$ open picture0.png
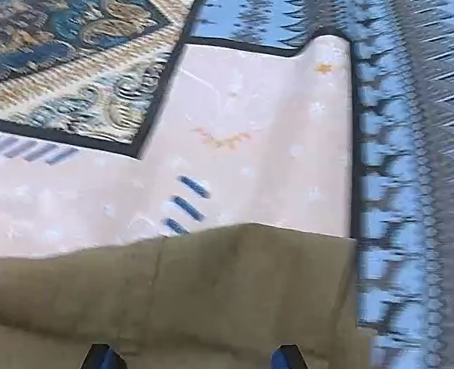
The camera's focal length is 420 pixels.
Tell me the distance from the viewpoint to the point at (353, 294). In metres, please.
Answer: Approximately 0.135 m.
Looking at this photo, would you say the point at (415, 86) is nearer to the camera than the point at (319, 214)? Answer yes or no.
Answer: no
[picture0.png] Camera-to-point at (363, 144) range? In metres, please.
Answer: 0.173 m.
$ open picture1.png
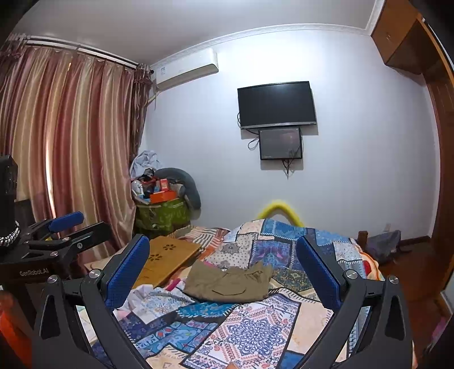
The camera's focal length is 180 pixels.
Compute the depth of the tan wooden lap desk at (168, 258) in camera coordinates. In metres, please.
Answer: That's 0.839 m.
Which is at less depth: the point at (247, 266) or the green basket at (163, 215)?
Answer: The point at (247, 266), I think.
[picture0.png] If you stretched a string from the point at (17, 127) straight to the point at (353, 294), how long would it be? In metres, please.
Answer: Around 0.161 m.
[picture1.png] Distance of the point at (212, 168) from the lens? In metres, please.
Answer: 1.846 m or so.
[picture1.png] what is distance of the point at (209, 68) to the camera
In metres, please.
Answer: 1.608 m from the camera.
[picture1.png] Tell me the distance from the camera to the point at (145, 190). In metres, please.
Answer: Roughly 1.834 m.
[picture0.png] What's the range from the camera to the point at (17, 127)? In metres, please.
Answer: 0.178 m from the camera.
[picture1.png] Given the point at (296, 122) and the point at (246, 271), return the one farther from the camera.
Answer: the point at (296, 122)
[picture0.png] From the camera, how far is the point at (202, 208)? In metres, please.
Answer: Depth: 0.165 m.
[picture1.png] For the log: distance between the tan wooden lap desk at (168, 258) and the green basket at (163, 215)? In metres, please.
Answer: I'd say 0.844 m.
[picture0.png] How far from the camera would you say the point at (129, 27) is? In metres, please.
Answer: The camera is 0.231 m from the point at (129, 27).
